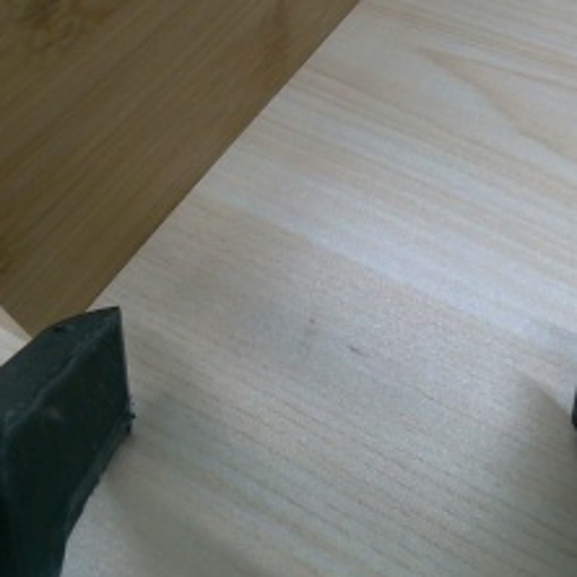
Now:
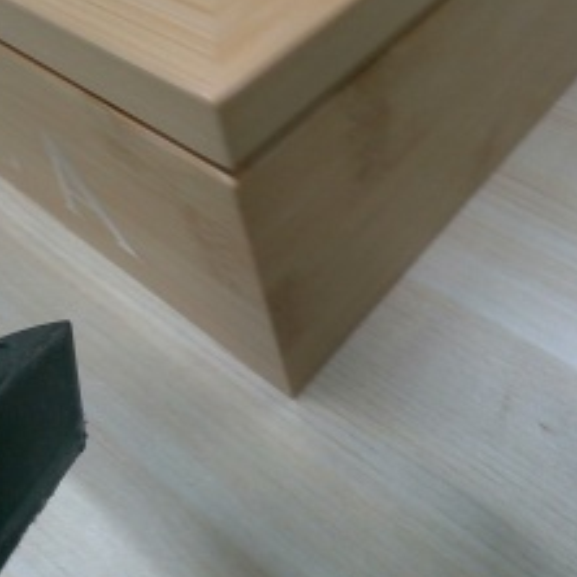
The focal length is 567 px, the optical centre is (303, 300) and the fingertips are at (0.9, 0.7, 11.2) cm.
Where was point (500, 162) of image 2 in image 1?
[308, 56]
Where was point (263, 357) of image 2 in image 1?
out of view
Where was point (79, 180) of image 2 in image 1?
out of view
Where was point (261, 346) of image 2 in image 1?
out of view
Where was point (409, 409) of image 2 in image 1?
[193, 348]
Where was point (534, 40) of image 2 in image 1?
out of view
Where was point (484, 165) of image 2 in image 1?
[280, 54]
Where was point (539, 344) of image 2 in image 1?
[349, 254]
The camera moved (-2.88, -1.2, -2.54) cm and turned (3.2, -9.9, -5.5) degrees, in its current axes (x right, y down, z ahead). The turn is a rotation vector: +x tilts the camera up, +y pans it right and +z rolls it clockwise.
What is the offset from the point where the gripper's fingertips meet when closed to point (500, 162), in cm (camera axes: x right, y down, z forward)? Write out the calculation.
In image 1: (308, 56)
Lens distortion: small
Without the rotation = (308, 56) rotated by (-3.2, 9.9, 5.5) degrees = (428, 95)
Disparity in x = 428 - 500 = -72 px
Pixels from centre = 428 - 303 = 125 px
Depth = (focal length * move right - pixels from centre * move ahead) / disparity = (567 * (-2.88) - 125 * (-2.54)) / (-72) = (-1632.96 - (-317.5)) / (-72) = -1315.46 / (-72) = 18.3 cm
Right of the camera = (x - centre x) * depth / focal length = (500 - 303) * 18.3 / 567 = 6.4 cm
Down from the camera = (y - centre y) * depth / focal length = (162 - 300) * 18.3 / 567 = -4.5 cm
Offset = (right, down, depth) - fingertips = (6.4, -4.5, 18.3) - (0.9, 0.7, 11.2) = (5.5, -5.2, 7.1) cm
If I closed now, would that point be between the fingertips? no
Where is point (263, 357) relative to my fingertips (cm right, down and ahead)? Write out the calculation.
In image 1: out of view, so can't triangulate
Depth by eye: about 12.9 cm
Right of the camera = (x - centre x) * depth / focal length = (263 - 303) * 12.9 / 567 = -0.9 cm
Down from the camera = (y - centre y) * depth / focal length = (357 - 300) * 12.9 / 567 = 1.3 cm
Offset = (right, down, depth) - fingertips = (-0.9, 1.3, 12.9) - (0.9, 0.7, 11.2) = (-1.8, 0.6, 1.7) cm
If I closed now, would that point be between the fingertips? maybe
